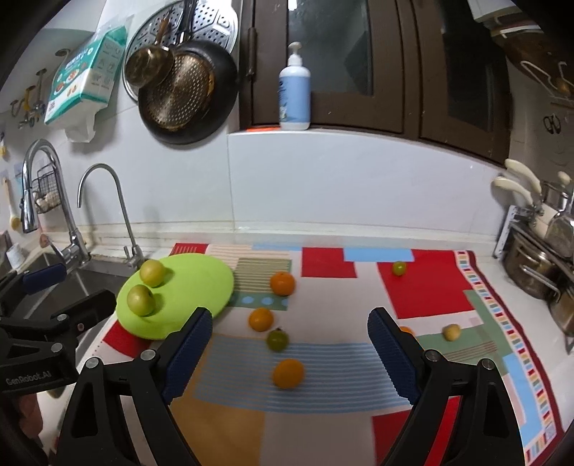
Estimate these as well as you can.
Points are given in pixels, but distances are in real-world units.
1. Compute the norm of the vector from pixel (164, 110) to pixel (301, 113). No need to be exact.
0.26 m
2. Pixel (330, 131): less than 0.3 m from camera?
no
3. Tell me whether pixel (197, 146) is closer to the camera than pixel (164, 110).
no
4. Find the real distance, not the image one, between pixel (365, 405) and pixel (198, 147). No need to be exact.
0.50 m
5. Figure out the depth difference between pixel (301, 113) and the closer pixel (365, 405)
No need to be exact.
0.17 m
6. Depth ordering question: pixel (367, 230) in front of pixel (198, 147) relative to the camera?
no
